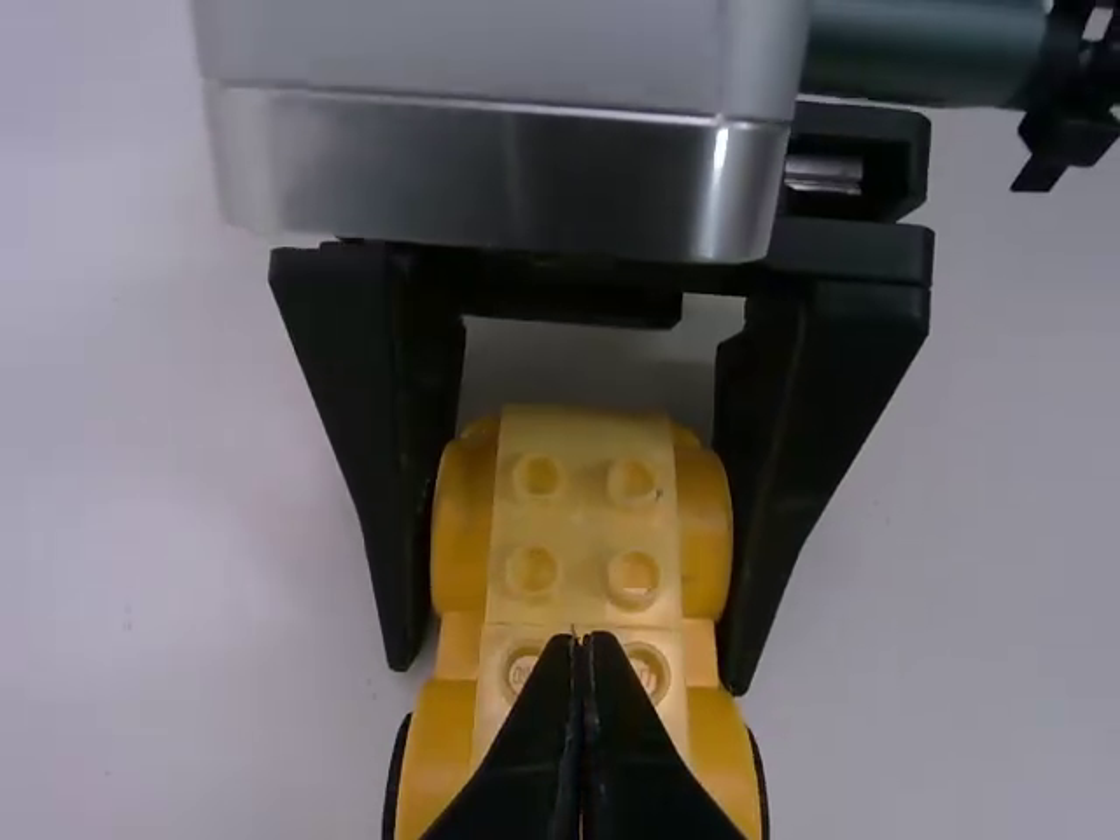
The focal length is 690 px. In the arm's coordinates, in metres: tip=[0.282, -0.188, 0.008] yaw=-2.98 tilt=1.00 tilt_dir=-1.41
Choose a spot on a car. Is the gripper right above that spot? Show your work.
Car: at (581, 527)
Where the gripper would land: (580, 723)
Error right in the picture ≈ 0.000 m
Error up in the picture ≈ 0.025 m
Picture right, in the arm's axes = (cos(yaw), sin(yaw)) = (cos(-2.98), sin(-2.98)) = (-0.987, -0.161)
Picture up, in the arm's axes = (-sin(yaw), cos(yaw)) = (0.161, -0.987)
Move = error right × picture right + error up × picture up = 0.000 × (-0.987, -0.161) + 0.025 × (0.161, -0.987) = (0.004, -0.025) m
Goal = tip + move = (0.282, -0.188) + (0.004, -0.025) = (0.286, -0.213) m
Length of the move = √(0.004² + (-0.025)²) = 0.025 m
Lined up (within 0.02 m)? 0.025 ≥ 0.02, so no
